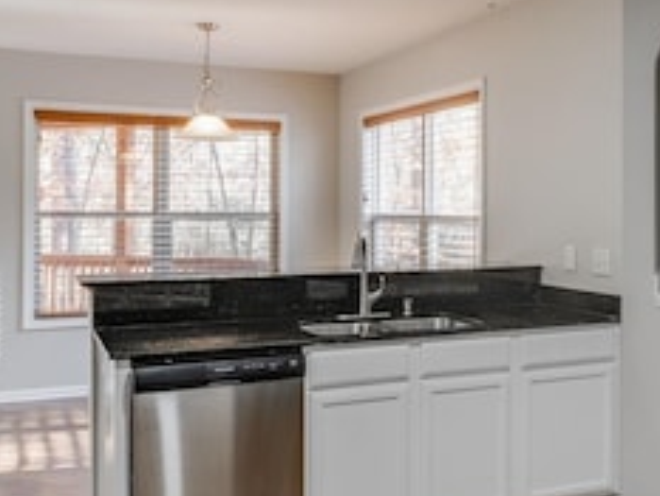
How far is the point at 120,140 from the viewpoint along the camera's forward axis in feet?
22.5

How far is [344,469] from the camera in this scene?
11.4 feet

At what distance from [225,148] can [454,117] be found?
2324 millimetres

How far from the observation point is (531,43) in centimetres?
454

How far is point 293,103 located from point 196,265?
153 cm

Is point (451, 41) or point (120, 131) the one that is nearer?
point (451, 41)

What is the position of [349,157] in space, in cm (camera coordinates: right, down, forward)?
(19, -75, 726)

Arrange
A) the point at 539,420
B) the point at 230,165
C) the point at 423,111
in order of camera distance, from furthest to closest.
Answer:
the point at 230,165
the point at 423,111
the point at 539,420

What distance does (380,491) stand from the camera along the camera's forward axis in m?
3.53

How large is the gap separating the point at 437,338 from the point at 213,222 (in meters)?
3.83

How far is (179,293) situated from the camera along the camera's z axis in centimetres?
385

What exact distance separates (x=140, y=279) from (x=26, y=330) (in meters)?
3.11

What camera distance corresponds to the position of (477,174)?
16.6 ft

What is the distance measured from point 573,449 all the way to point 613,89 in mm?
1619

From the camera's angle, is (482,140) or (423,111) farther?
(423,111)

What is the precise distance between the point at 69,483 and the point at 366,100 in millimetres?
3590

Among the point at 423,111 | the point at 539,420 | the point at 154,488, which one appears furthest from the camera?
the point at 423,111

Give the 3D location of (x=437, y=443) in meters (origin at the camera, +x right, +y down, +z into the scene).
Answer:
(0.46, 0.80, 3.63)

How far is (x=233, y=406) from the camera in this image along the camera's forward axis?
3285 millimetres

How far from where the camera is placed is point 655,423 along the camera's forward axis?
12.5 feet

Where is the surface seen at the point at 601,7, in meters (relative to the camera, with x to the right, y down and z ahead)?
(1.27, -1.12, 3.94)

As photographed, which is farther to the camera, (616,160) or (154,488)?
(616,160)

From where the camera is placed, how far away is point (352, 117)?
7154 mm
